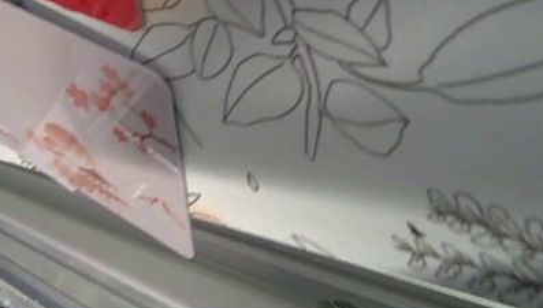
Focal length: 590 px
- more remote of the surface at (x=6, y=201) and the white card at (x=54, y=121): The surface at (x=6, y=201).
